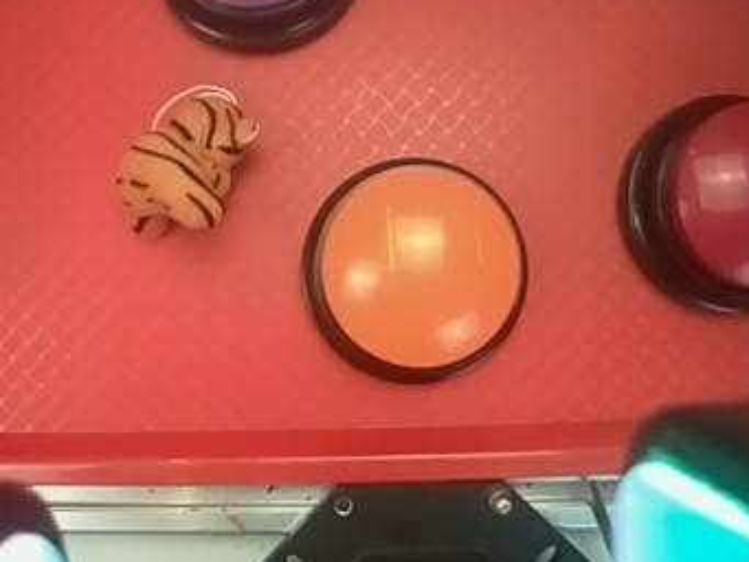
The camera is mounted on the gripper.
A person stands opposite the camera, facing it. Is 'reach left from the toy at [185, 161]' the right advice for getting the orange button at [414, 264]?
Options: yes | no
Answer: yes
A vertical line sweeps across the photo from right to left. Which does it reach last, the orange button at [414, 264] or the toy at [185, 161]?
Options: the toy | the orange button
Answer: the toy
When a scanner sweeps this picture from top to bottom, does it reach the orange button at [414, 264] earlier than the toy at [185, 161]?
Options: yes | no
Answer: no
